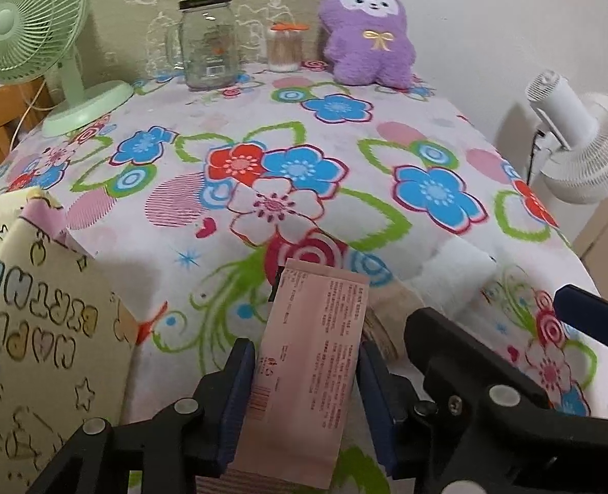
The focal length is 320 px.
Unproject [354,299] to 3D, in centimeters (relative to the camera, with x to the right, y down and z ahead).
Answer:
(2.2, 2.2, 13.2)

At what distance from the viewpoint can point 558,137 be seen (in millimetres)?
460

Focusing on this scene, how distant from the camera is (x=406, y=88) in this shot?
416 millimetres

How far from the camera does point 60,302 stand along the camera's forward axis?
0.086 m

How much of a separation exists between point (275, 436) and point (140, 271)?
13.6cm

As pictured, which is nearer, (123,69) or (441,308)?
(441,308)

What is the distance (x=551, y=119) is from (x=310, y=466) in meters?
0.679

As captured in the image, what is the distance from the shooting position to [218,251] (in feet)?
0.630

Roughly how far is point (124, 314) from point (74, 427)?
2.58 inches

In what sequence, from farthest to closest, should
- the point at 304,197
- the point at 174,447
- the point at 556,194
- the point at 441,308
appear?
the point at 556,194 > the point at 304,197 > the point at 441,308 > the point at 174,447

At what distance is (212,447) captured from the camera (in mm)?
65

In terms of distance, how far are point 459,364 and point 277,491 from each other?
0.310ft

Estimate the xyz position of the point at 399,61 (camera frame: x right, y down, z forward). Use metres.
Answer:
(0.136, -0.269, 0.383)

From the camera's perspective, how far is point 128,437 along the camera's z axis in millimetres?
63

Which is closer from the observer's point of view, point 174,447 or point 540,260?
point 174,447

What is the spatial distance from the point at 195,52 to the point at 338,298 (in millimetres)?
395

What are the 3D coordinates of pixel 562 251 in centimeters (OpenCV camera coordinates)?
(21.8, -0.1, 20.0)

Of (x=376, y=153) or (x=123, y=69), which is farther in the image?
(x=123, y=69)

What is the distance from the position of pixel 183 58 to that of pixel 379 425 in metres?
0.468

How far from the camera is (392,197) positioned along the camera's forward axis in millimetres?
230

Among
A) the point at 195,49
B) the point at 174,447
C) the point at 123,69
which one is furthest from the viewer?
the point at 123,69

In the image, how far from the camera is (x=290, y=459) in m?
0.095

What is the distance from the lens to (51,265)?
3.27 inches
